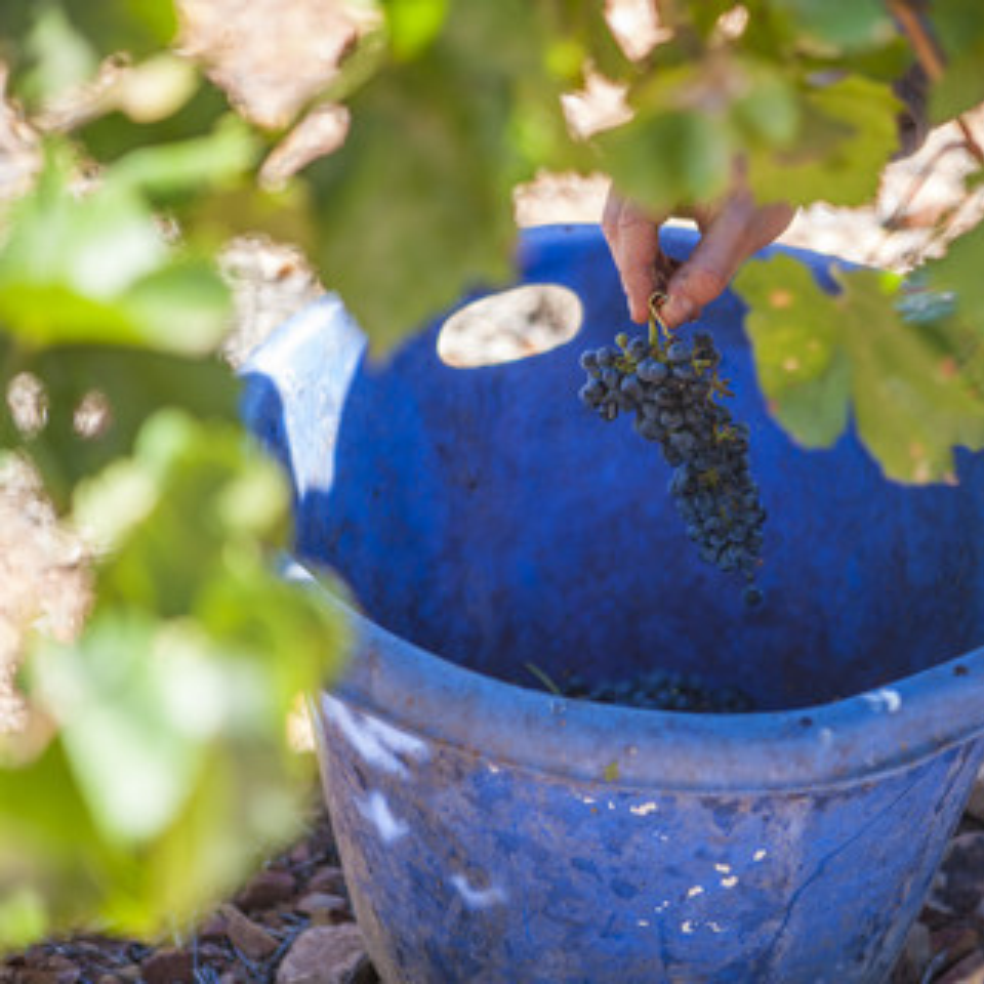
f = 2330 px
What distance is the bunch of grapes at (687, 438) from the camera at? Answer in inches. 53.2in.
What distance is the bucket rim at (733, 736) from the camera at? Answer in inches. 44.8in.
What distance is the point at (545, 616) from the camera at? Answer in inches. 64.8in.
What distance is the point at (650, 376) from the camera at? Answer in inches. 52.5in.
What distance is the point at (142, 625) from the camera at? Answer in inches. 30.3in.
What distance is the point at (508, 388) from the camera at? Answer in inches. 61.2in.
